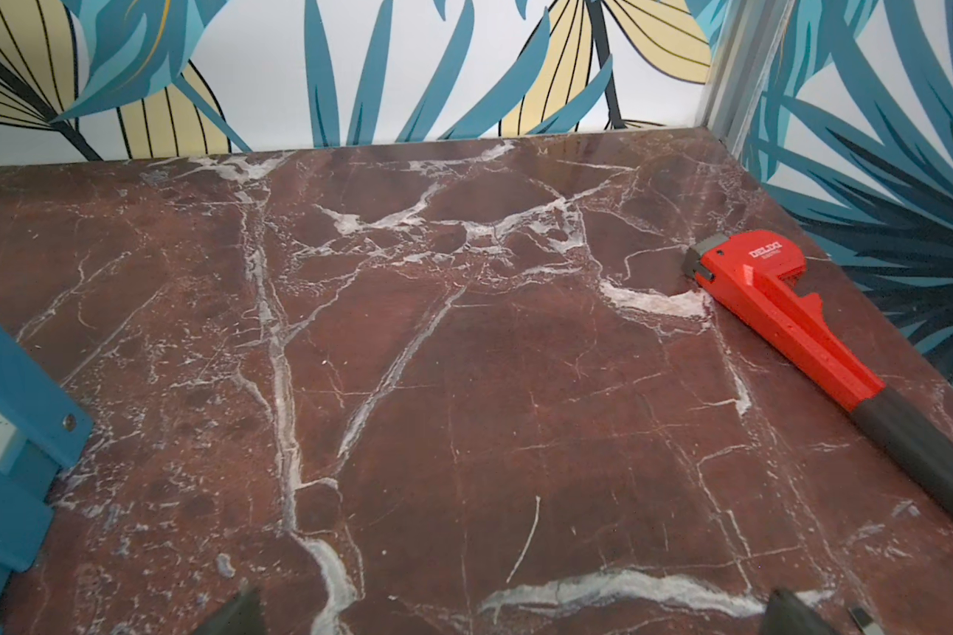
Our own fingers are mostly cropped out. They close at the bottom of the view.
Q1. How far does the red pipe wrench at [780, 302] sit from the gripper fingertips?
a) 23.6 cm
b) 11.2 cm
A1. a) 23.6 cm

